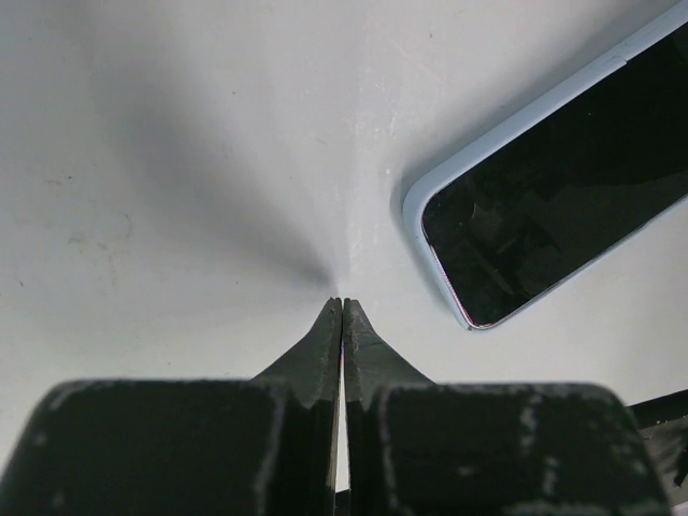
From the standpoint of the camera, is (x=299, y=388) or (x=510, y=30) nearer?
(x=299, y=388)

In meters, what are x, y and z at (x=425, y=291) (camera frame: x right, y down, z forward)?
(0.032, 0.014, 0.171)

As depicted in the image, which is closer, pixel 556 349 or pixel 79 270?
pixel 79 270

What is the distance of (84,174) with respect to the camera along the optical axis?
118 millimetres

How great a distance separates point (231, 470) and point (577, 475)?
2.5 centimetres

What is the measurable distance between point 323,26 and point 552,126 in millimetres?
82

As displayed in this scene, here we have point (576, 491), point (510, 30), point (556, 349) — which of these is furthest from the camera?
point (556, 349)

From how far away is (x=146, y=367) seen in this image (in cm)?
15.0

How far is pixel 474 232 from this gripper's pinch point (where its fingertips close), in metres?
0.05

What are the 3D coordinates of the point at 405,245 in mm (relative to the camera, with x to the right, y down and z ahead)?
(22, -4, 158)

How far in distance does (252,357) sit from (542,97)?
14.1 centimetres

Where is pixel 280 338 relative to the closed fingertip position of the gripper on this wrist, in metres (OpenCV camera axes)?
(-0.024, 0.014, 0.011)

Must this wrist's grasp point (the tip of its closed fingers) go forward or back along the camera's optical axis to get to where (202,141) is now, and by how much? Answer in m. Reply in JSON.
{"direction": "back", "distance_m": 0.026}

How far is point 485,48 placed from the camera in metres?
0.13

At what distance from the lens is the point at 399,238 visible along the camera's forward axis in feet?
0.51

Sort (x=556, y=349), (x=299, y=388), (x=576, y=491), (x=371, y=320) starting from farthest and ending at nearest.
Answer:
(x=556, y=349) → (x=371, y=320) → (x=299, y=388) → (x=576, y=491)

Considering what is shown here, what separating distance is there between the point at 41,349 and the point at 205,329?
51mm

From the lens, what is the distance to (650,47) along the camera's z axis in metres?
0.14

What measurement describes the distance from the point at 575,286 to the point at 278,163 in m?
0.15

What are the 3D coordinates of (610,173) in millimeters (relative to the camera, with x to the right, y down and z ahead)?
(99, -31, 158)

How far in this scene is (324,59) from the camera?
122 mm

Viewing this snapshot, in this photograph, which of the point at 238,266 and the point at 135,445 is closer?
the point at 135,445

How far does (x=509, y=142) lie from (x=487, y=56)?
28 mm

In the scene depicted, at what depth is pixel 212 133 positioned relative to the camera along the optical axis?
0.12 meters

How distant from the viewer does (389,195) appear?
14.7 centimetres

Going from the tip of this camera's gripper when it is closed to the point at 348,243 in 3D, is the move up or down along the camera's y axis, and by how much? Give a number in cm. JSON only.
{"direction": "up", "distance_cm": 2.2}

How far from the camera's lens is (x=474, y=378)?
0.20 metres
